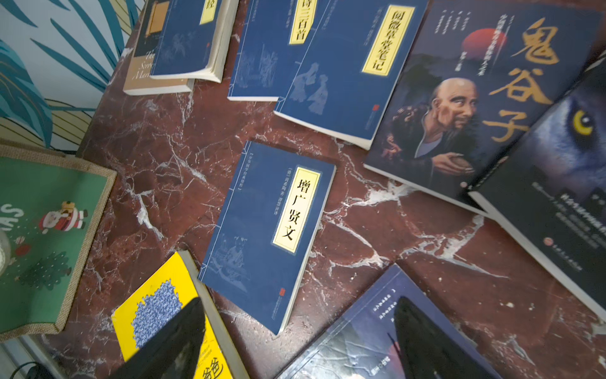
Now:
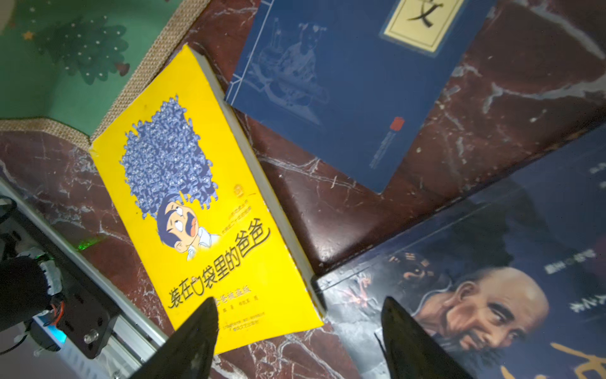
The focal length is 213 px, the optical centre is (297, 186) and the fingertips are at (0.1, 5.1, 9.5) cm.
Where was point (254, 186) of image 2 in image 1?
[213, 335]
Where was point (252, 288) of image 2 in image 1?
out of view
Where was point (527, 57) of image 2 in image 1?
[341, 247]
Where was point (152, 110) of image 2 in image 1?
[155, 288]
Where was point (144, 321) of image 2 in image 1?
out of view
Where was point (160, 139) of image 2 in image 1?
[158, 306]
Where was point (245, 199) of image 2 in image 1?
[208, 344]
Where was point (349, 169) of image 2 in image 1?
[262, 320]
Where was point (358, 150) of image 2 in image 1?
[266, 307]
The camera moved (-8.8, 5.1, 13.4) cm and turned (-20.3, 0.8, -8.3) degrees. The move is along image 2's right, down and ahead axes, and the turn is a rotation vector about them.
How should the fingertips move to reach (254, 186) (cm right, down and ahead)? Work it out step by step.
In image 1: (213, 335)
Lens distortion: small
With the camera's turn undone = (213, 335) rotated by (20.3, -0.8, 8.3) degrees = (209, 231)
Parallax in x = 209 - 254 = -45 px
Pixels from centre = 209 - 297 = -88 px
Depth = (focal length * move right - pixels from centre * move ahead) / parallax = (213 * (-8.8) - (-88) * 13.4) / (-45) = (-1874.4 - (-1179.2)) / (-45) = -695.2 / (-45) = 15.4 cm
Right of the camera = (x - centre x) * depth / focal length = (254 - 297) * 15.4 / 213 = -3.1 cm
Down from the camera = (y - centre y) * depth / focal length = (186 - 186) * 15.4 / 213 = 0.0 cm
Offset = (right, down, depth) - fingertips = (-3.1, 0.0, 15.4) - (0.1, 5.1, 9.5) = (-3.2, -5.1, 5.9) cm
Would the fingertips close on that exact spot? no
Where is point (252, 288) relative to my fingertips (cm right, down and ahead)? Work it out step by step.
In image 1: out of view, so can't triangulate
Depth ~ 16.8 cm
Right of the camera ~ -3.6 cm
Down from the camera ~ 7.5 cm
Offset = (right, down, depth) - fingertips = (-3.6, 7.5, 16.8) - (0.1, 5.1, 9.5) = (-3.7, 2.4, 7.3) cm
Would the fingertips close on that exact spot? no
